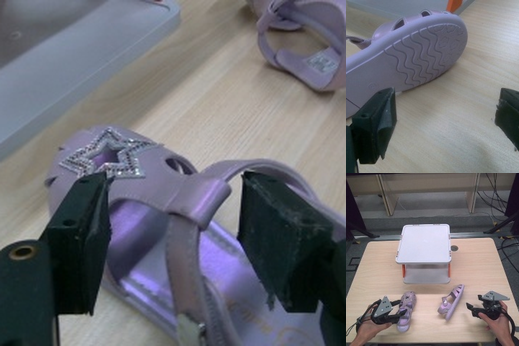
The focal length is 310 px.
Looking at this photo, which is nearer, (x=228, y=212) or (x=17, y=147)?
(x=228, y=212)

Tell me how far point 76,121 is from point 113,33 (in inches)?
4.21

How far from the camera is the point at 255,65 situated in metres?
0.25

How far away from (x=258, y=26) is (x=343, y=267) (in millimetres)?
209

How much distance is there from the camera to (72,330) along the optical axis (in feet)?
0.46

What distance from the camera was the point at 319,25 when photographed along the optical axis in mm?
252

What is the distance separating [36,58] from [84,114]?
3.49 inches

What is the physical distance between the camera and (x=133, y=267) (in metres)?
0.15

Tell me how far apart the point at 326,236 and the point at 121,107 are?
187 mm

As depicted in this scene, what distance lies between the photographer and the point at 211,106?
0.743 ft

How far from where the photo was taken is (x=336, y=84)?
20.6cm

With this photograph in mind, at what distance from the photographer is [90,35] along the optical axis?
11.23 inches

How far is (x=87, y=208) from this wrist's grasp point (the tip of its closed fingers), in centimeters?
4.3

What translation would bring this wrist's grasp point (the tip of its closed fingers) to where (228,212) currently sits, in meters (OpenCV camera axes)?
(0.029, 0.014, 0.061)

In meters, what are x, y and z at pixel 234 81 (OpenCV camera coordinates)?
(0.046, -0.069, 0.240)

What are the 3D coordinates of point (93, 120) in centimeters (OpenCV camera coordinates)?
(-5.9, -3.9, 22.6)

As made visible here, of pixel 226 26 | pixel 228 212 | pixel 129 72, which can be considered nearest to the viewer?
pixel 228 212

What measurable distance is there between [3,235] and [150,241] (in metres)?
0.09

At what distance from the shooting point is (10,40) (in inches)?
11.51

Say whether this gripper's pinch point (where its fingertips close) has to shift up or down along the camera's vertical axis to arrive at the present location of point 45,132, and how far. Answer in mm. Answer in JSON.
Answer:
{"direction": "up", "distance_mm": 37}

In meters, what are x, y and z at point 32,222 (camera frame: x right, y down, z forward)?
(-0.082, 0.029, 0.177)

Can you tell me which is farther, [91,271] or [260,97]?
[260,97]

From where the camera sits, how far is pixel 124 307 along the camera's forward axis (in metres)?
0.15

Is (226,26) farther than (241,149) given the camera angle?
Yes

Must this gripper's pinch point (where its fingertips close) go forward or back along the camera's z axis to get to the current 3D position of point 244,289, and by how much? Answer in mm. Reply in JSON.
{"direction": "forward", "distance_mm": 28}

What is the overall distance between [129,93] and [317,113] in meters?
0.14

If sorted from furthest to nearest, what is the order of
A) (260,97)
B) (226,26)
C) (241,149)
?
(226,26) > (260,97) > (241,149)
